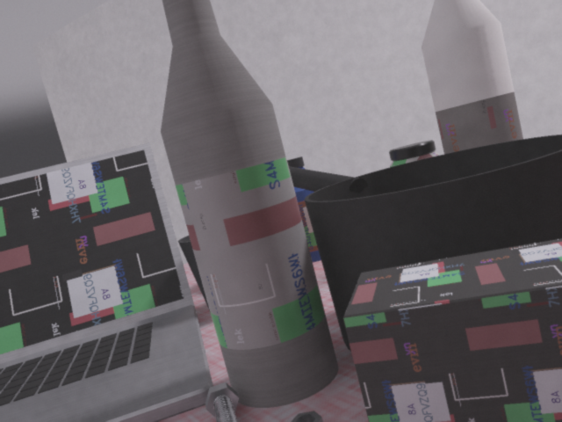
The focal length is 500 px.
Measured from the camera, the point at [197, 291] is 68.5 centimetres away.
The distance between the lens and the point at [191, 288] is 70.9 centimetres.
The direct distance between the point at [561, 307] and the point at [191, 288] works out to 56.9 centimetres.
Along the camera's viewing axis, the point at [46, 338] is 54.5 centimetres out.
From the lens, the point at [49, 181] is about 61.3 centimetres away.
The distance between the lens and the point at [183, 358] is 41.0 centimetres.
The point at [521, 249] lies at roughly 25.0 centimetres from the camera.
In this image, the depth of the point at [561, 307] is roughly 19.5 centimetres.
